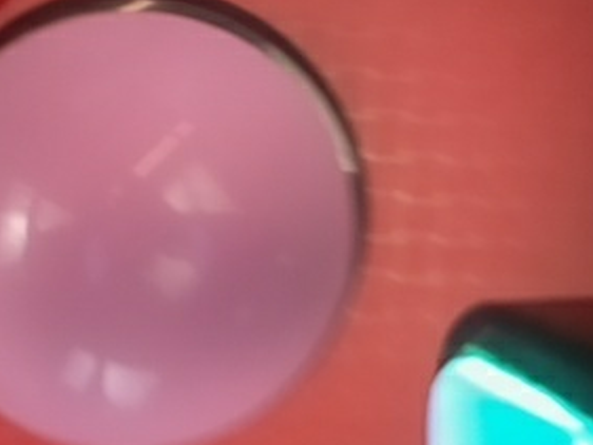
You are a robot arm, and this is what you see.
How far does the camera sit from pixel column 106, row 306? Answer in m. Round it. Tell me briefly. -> In camera coordinates, pixel column 106, row 306 has a depth of 0.10 m.
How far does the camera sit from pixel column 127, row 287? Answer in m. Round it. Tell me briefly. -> In camera coordinates, pixel column 127, row 287 has a depth of 0.10 m.
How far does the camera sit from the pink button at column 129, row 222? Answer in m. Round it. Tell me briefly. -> In camera coordinates, the pink button at column 129, row 222 has a depth of 0.10 m.
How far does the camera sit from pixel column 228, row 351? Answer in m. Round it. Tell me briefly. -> In camera coordinates, pixel column 228, row 351 has a depth of 0.11 m.
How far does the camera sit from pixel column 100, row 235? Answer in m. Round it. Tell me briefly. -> In camera coordinates, pixel column 100, row 235 has a depth of 0.10 m.
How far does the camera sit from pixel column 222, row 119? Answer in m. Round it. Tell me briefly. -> In camera coordinates, pixel column 222, row 119 has a depth of 0.10 m.
